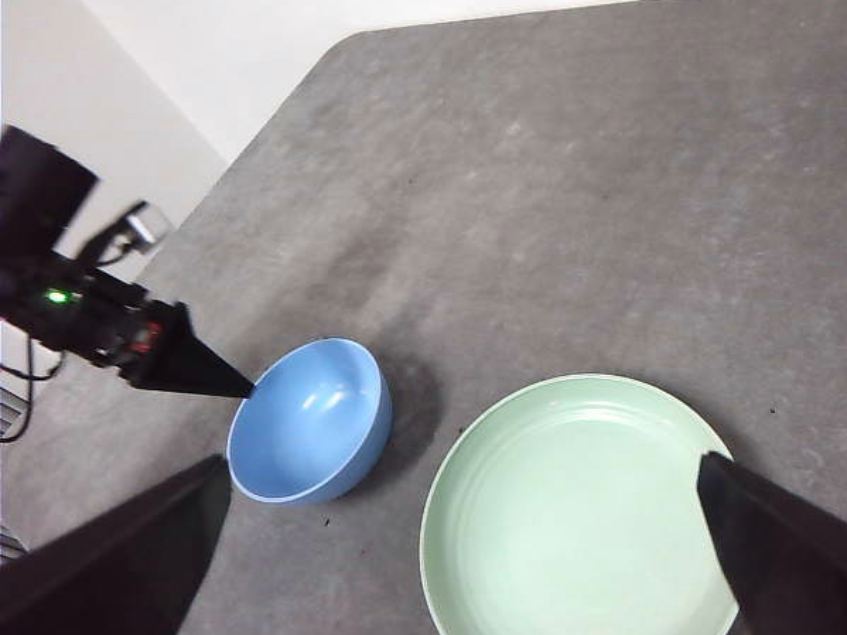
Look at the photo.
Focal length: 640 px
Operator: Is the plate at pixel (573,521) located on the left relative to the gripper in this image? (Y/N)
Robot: N
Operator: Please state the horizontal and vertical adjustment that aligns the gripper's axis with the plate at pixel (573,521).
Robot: Move 68 millimetres right and 190 millimetres down.
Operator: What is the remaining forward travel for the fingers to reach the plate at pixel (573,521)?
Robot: It's 223 millimetres.
